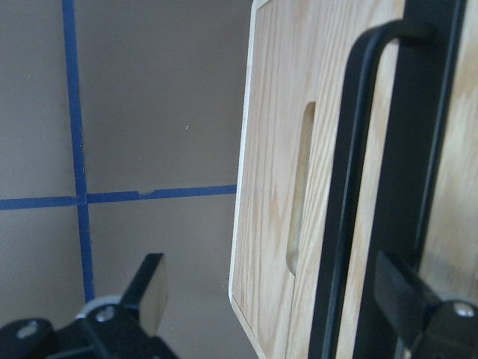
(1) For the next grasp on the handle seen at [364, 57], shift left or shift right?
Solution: Right, I think.
